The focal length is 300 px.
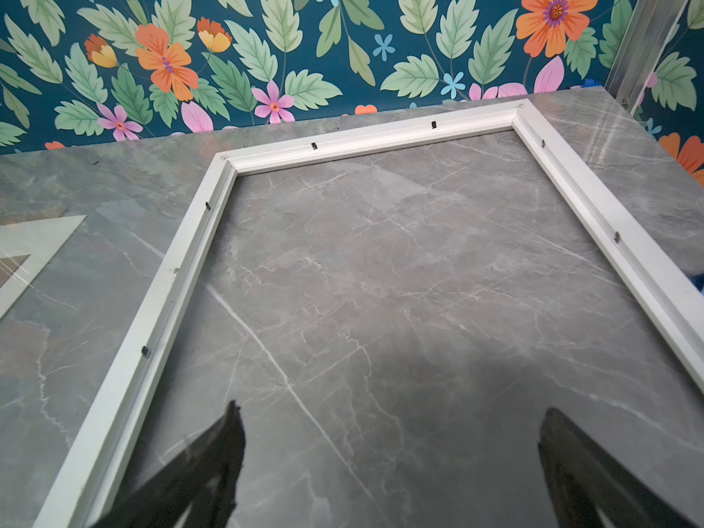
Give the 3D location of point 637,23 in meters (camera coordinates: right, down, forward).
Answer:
(0.329, -0.261, 0.294)

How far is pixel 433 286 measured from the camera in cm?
20.9

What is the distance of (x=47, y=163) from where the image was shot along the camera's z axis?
474mm

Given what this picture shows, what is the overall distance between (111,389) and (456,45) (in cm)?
44.8

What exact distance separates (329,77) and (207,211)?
0.245 m

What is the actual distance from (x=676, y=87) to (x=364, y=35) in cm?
36.2

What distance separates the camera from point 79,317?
0.269m

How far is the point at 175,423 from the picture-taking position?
0.642 feet

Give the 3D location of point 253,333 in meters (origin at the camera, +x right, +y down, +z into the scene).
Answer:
(-0.067, 0.046, 0.221)

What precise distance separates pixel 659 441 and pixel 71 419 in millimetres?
335

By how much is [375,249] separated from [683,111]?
0.372m

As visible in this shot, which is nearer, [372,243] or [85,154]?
[372,243]

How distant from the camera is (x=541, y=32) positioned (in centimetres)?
32.5

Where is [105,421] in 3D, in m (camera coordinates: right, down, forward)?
(-0.129, 0.078, 0.180)

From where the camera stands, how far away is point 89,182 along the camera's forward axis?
41.3cm

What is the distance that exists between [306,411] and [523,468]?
117 mm

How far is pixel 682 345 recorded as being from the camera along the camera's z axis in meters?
0.134

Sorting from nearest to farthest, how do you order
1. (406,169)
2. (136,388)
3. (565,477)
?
(565,477) → (136,388) → (406,169)

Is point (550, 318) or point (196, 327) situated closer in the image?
point (550, 318)

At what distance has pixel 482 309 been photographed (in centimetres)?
19.0

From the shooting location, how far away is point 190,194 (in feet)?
1.146

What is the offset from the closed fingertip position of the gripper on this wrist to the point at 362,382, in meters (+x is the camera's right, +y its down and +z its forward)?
(-0.004, 0.019, 0.086)

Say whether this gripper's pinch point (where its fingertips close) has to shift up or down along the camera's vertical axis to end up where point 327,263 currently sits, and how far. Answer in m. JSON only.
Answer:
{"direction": "up", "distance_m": 0.048}

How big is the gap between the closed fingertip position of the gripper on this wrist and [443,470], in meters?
0.078

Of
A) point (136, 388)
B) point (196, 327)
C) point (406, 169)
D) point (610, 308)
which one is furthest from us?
point (406, 169)

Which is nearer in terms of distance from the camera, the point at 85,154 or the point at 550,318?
the point at 550,318

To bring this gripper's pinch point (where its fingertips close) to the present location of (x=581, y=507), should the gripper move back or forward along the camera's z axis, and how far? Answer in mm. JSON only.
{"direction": "back", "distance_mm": 23}
